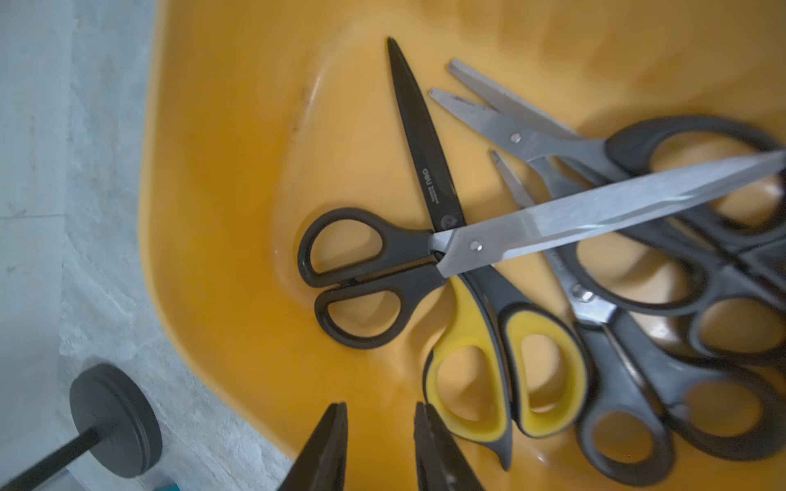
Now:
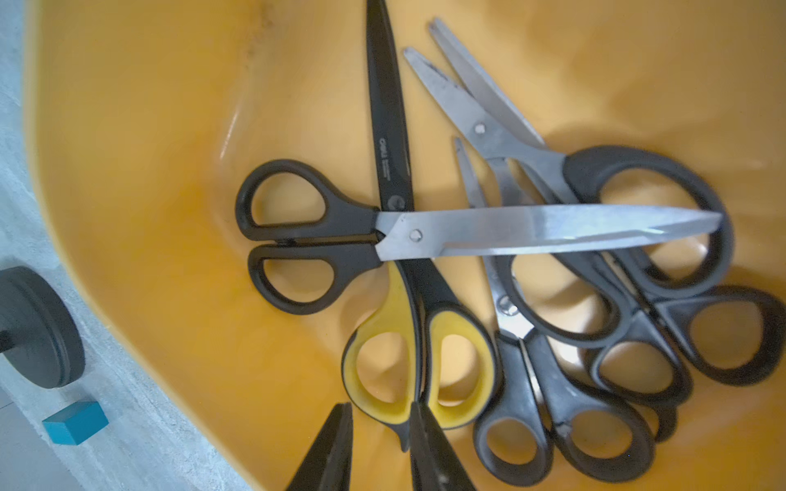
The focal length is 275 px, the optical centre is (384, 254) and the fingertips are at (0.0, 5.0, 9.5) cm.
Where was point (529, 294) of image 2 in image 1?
[602, 275]
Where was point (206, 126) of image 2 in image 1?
[264, 195]
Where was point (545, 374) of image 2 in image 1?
[640, 354]
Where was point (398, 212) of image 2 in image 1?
[453, 229]
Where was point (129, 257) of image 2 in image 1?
[220, 324]
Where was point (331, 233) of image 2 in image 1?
[391, 263]
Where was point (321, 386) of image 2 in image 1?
[409, 418]
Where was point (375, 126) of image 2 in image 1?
[416, 160]
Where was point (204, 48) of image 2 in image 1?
[263, 136]
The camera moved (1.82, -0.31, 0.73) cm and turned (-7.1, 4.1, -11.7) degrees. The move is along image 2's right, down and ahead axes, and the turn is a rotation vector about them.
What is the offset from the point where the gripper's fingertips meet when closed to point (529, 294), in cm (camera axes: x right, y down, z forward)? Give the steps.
Match in image 1: (602, 275)
Lens distortion: small
With the camera's turn undone = (602, 275) rotated by (7.1, -4.1, 11.7) degrees = (565, 280)
Disparity in x = 565 - 529 = 36 px
Pixels from centre = 565 - 384 = 181 px
Depth = (focal length * move right - pixels from centre * move ahead) / disparity = (275 * 1.82 - 181 * 0.73) / 36 = (500.5 - 132.13) / 36 = 368.37 / 36 = 10.2 cm
Right of the camera = (x - centre x) * depth / focal length = (529 - 384) * 10.2 / 275 = 5.4 cm
Down from the camera = (y - centre y) * depth / focal length = (294 - 254) * 10.2 / 275 = 1.5 cm
Offset = (right, down, depth) - fingertips = (5.4, 1.5, 10.2) - (0.0, 5.0, 9.5) = (5.4, -3.5, 0.7) cm
If I closed now, would that point be between the fingertips? no
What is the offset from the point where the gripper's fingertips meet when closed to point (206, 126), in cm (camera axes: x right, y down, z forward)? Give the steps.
Match in image 1: (264, 195)
Lens distortion: small
With the camera's turn undone = (264, 195) rotated by (7.1, -4.1, 11.7) degrees = (254, 128)
Disparity in x = 254 - 206 = 48 px
Pixels from centre = 254 - 384 = -130 px
Depth = (focal length * move right - pixels from centre * move ahead) / disparity = (275 * 1.82 - (-130) * 0.73) / 48 = (500.5 - (-94.9)) / 48 = 595.4 / 48 = 12.4 cm
Right of the camera ≈ -8.0 cm
Down from the camera ≈ -5.4 cm
Offset = (right, down, depth) - fingertips = (-8.0, -5.4, 12.4) - (0.0, 5.0, 9.5) = (-8.0, -10.4, 2.9) cm
If I closed now, would that point be between the fingertips? no
